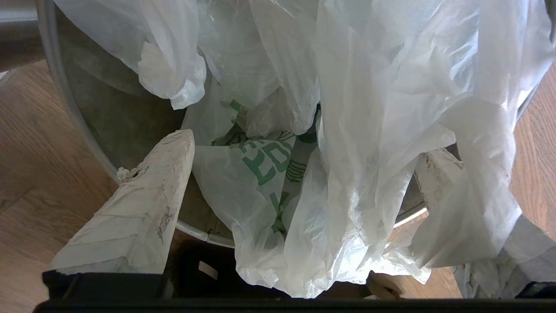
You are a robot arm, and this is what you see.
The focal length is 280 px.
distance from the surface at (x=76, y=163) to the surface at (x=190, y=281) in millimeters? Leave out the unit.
291
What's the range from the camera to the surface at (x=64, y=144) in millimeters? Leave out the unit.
465
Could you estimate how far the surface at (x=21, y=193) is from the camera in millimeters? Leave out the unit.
516
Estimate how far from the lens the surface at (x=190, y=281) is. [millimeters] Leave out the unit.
511
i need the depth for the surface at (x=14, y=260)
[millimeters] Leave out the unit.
614
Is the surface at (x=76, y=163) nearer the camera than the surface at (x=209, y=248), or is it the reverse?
surface at (x=76, y=163)
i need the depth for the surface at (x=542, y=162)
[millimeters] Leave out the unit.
529
